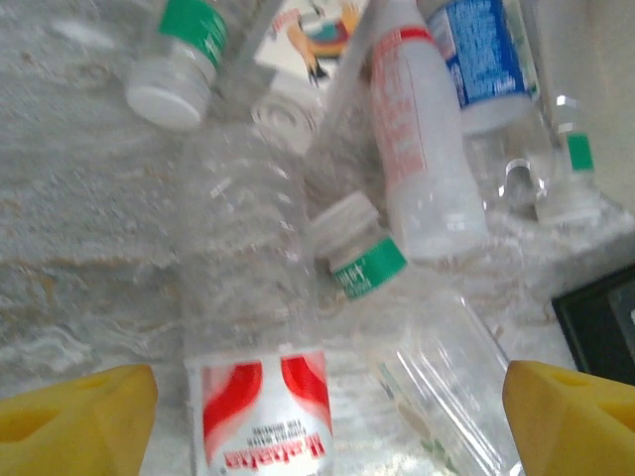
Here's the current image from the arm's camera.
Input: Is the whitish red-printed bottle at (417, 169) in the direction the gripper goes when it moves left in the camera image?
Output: no
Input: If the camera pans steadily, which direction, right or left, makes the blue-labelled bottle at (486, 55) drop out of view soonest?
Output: left
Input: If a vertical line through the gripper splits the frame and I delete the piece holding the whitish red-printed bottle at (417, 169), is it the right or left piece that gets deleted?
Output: right
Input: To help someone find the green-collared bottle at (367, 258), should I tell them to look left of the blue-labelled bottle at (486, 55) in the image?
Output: yes
